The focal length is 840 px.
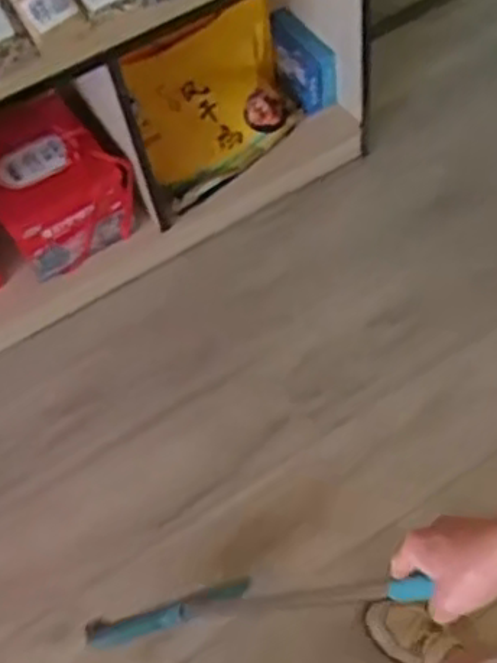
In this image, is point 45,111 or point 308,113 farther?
point 308,113

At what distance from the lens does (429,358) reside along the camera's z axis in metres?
1.657

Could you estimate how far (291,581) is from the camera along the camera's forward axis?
54.14 inches

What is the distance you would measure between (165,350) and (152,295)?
0.393 ft

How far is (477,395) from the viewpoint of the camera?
5.444 feet

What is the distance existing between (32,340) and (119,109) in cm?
47.4

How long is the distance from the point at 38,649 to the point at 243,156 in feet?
3.576

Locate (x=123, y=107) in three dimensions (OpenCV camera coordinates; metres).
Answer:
(-0.218, -0.393, 1.536)

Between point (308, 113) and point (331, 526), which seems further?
point (308, 113)

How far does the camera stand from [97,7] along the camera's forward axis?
1407 mm

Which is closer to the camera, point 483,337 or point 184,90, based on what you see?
point 483,337

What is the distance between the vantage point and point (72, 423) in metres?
1.708

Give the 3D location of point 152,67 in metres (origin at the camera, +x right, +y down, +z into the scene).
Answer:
(-0.194, -0.541, 1.786)

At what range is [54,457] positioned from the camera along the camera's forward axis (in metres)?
1.668

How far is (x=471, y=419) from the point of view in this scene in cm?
166.2

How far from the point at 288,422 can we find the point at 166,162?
63.3 centimetres

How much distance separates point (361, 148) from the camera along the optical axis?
77.75 inches

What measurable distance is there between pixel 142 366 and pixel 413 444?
590 mm

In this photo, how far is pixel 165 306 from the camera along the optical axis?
5.975ft

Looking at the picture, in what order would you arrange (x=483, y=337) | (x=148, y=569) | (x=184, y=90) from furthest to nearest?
(x=184, y=90)
(x=483, y=337)
(x=148, y=569)

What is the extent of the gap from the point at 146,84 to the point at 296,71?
34.2 cm

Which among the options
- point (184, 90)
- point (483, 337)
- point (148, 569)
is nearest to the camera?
point (148, 569)

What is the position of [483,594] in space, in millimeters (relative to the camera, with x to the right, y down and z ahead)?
(157, 176, 544)
